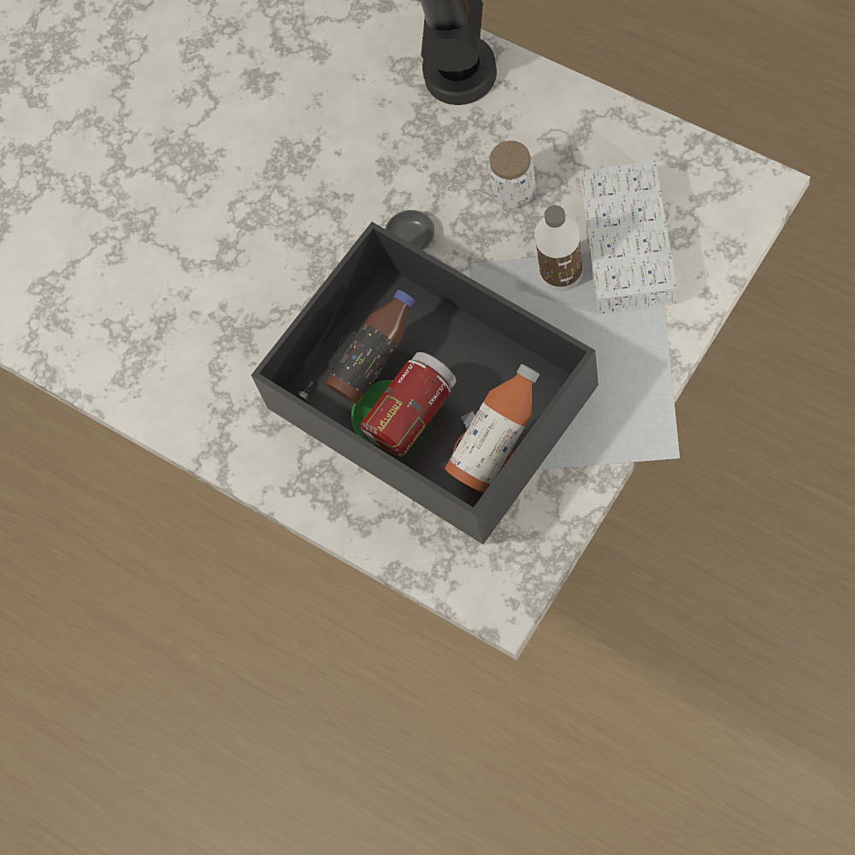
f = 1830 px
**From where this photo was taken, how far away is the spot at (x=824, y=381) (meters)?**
The depth is 3.67 metres.

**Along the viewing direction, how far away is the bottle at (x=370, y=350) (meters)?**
Looks like 2.68 metres.

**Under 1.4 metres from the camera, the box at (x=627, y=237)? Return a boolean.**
false

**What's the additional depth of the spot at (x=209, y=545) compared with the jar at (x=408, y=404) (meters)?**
The spot at (x=209, y=545) is 1.07 metres farther back.

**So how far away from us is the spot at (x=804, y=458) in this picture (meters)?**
It's roughly 3.61 metres from the lens.

